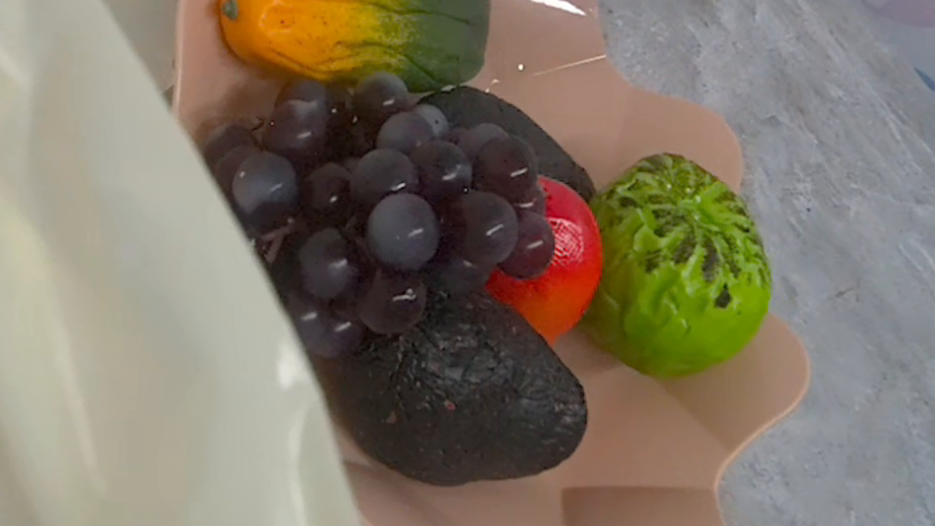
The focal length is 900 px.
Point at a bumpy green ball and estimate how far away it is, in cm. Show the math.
Pixel: (691, 286)
Endpoints: (670, 377), (690, 161)
Size in pixels = sqrt((690 - 670)^2 + (377 - 161)^2) = 217 px
Physical size ≈ 7.3 cm
Depth = focal length * physical size / size in pixels = 900 * 7.3 / 217 = 30.3 cm
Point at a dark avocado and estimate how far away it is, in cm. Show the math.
Pixel: (458, 402)
Endpoints: (367, 453), (551, 349)
Size in pixels = sqrt((551 - 367)^2 + (453 - 349)^2) = 211 px
Physical size ≈ 6.3 cm
Depth = focal length * physical size / size in pixels = 900 * 6.3 / 211 = 26.9 cm
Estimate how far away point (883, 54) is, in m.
0.614
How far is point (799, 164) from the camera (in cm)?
50.9
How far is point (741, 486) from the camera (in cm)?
37.6
